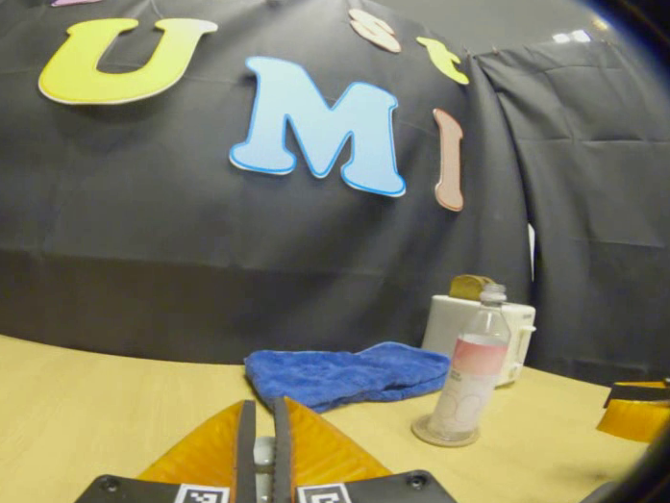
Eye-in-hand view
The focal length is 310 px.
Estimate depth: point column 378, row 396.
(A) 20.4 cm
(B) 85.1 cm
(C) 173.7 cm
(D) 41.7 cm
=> (D) 41.7 cm
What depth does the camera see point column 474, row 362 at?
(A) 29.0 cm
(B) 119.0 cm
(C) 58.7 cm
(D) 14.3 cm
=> (A) 29.0 cm
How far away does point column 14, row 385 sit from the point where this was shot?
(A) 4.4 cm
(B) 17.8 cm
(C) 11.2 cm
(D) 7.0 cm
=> (B) 17.8 cm
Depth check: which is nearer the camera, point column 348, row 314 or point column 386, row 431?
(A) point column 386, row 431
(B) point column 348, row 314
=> (A) point column 386, row 431
